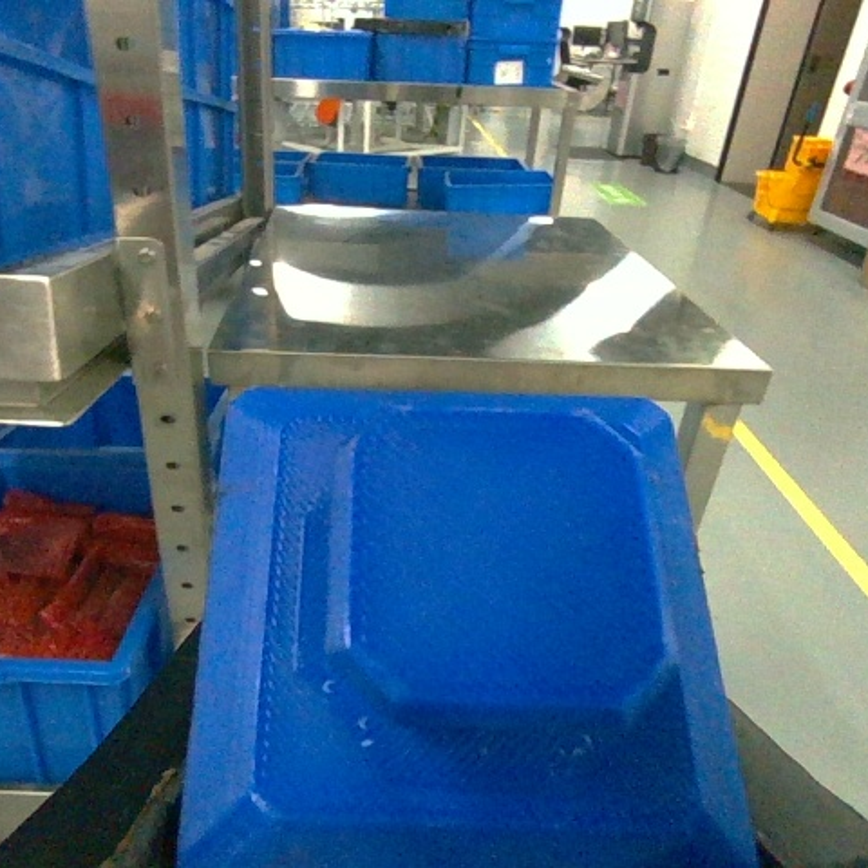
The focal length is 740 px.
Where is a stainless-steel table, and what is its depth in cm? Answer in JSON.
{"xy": [490, 342], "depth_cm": 74.8}
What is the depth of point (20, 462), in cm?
111.4
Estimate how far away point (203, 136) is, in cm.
103.6
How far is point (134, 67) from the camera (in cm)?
50.5
